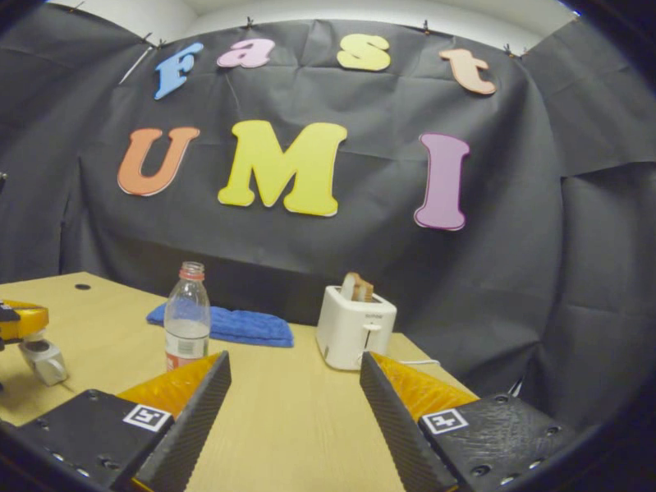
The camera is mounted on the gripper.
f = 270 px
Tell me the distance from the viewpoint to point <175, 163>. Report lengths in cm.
about 72.4 cm
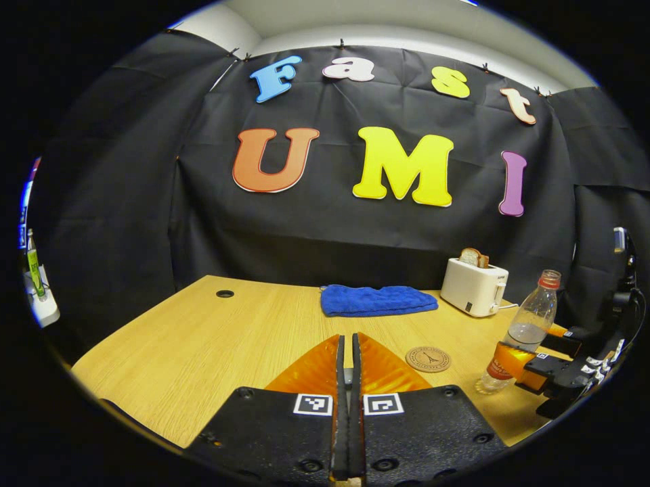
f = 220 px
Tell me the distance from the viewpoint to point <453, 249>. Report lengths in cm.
about 64.5 cm
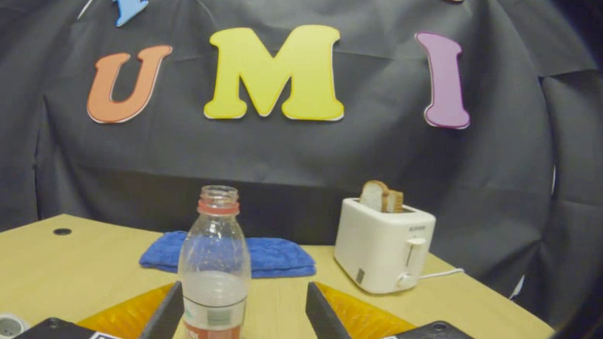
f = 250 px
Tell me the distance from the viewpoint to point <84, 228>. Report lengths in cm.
about 48.5 cm
